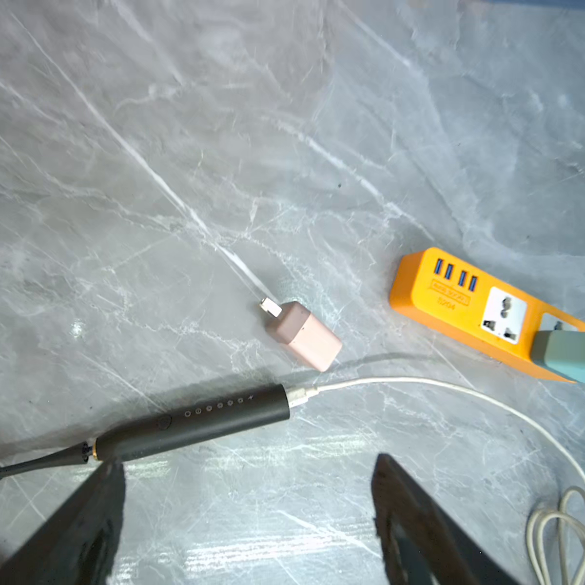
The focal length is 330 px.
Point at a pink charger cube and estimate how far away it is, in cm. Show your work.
Location: (305, 336)
Endpoints: (261, 300), (334, 359)
Span in pixels = √((334 − 261)² + (359 − 300)²) = 94 px
True span ≈ 6.9 cm
Depth = focal length × true span ÷ span in pixels = 330 × 6.9 ÷ 94 = 24.2 cm
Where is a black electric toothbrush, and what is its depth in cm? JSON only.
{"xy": [198, 422], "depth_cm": 22.8}
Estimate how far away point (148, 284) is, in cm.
25.4
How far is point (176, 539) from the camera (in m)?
0.238
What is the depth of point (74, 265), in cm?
24.8
